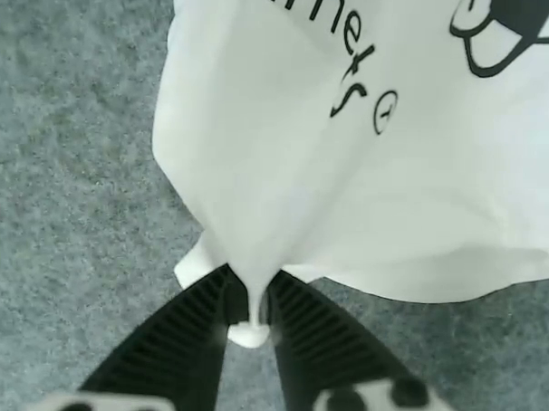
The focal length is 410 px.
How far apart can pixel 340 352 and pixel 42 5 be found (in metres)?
0.153

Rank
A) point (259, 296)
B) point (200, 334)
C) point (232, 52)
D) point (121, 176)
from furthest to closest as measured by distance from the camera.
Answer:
1. point (121, 176)
2. point (232, 52)
3. point (259, 296)
4. point (200, 334)

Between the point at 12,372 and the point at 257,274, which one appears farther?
the point at 12,372

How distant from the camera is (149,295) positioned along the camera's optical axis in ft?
0.653

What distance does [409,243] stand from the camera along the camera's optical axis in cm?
17.3

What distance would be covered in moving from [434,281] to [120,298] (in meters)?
0.147

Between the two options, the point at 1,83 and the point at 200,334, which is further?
the point at 1,83

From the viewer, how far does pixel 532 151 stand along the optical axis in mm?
160

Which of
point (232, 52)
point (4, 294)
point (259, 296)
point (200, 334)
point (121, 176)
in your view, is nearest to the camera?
point (200, 334)

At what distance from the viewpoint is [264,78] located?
15.1cm

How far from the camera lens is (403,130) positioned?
162 millimetres

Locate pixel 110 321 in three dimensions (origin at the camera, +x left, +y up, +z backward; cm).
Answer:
(8.1, -5.8, -20.5)

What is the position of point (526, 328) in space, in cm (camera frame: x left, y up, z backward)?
(-13.1, -6.4, -21.4)

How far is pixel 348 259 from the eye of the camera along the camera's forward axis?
17.5 centimetres

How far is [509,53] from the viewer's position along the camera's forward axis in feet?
0.490

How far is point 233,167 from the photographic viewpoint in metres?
0.161

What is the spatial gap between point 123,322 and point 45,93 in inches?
4.44

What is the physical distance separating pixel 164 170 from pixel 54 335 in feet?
0.361

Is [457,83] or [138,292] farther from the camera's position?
[138,292]

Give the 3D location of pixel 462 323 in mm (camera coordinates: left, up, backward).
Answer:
(-97, -61, -211)

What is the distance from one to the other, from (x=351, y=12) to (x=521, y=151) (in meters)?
0.086

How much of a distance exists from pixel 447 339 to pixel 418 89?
0.134m

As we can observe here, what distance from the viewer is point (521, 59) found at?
15.0 centimetres
